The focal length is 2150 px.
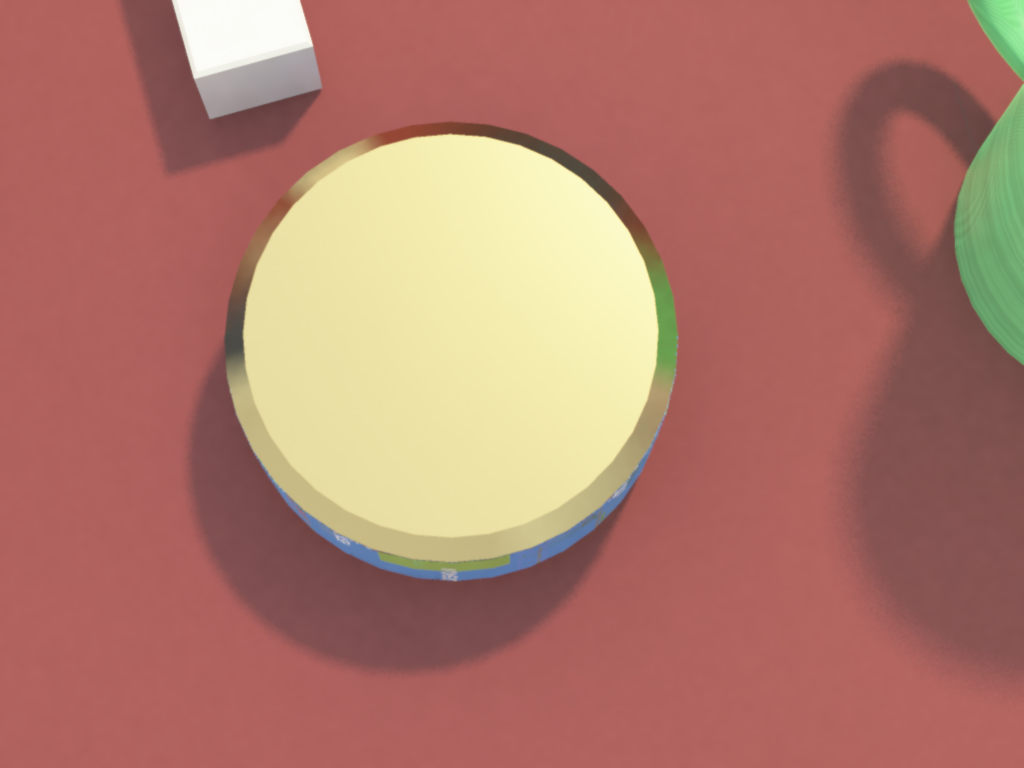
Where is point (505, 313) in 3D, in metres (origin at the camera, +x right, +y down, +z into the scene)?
(-0.001, -0.013, 0.400)

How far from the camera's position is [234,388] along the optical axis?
40.0 centimetres

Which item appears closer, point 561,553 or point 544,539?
point 544,539

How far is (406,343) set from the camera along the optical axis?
399mm

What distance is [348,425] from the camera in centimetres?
39.5

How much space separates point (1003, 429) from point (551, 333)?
3.88 inches

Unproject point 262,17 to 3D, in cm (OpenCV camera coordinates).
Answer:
(-4.9, -7.2, 42.2)

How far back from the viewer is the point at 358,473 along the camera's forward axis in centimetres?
39.3

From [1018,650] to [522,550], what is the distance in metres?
0.103

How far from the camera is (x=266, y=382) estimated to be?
1.302 feet

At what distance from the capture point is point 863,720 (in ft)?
1.374

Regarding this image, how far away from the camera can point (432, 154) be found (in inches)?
16.00

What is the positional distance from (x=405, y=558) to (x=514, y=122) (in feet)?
0.333

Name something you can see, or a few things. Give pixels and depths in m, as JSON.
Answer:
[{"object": "can", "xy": [451, 349], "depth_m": 0.398}]

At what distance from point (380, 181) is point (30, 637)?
113 millimetres

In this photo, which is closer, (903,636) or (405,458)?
(405,458)

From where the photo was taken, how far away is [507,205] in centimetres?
40.4
